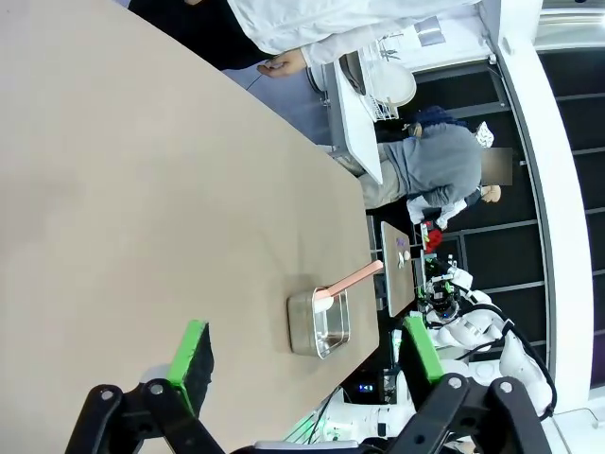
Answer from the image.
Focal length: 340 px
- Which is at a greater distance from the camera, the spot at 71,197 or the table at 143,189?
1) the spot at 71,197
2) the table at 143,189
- 2) the table at 143,189
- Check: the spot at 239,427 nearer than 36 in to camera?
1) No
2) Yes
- 2) Yes
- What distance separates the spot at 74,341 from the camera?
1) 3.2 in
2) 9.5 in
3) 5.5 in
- 2) 9.5 in
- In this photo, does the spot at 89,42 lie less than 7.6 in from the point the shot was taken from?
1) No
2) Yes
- 1) No
